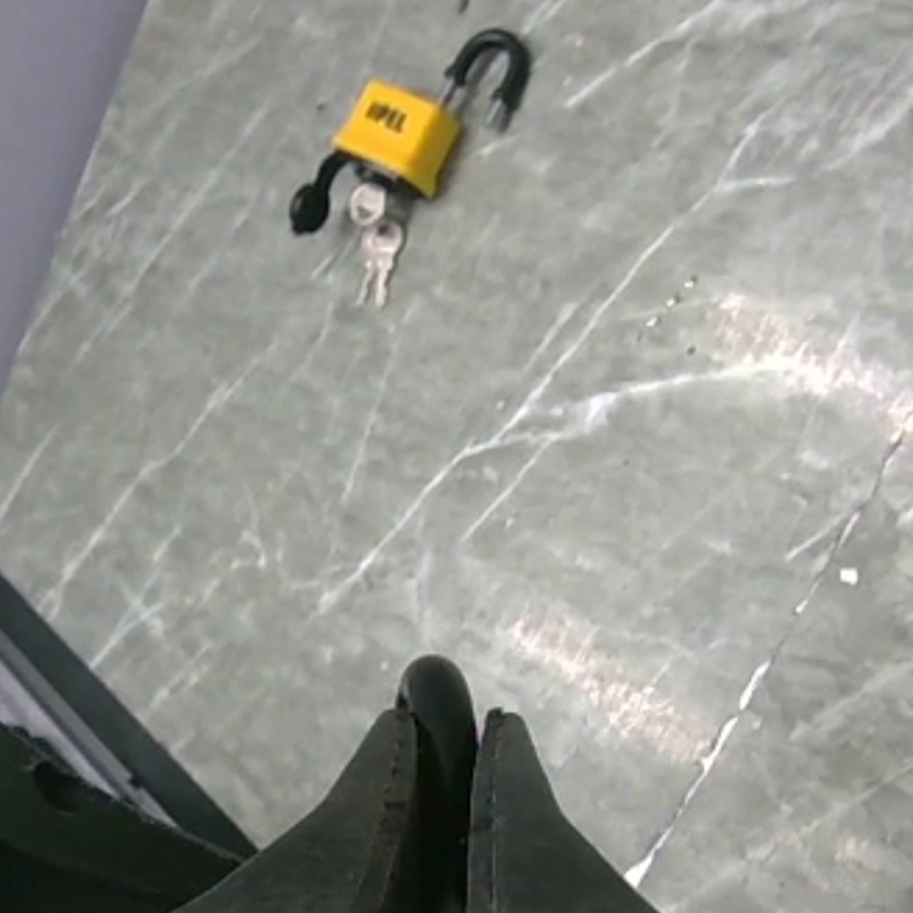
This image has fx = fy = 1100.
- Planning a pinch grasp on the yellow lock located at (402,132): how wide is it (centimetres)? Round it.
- 5 centimetres
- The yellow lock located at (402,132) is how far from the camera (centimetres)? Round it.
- 47 centimetres
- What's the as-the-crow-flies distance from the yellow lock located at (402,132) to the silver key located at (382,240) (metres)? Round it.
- 0.05 metres
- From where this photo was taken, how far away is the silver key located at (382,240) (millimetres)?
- 505 millimetres
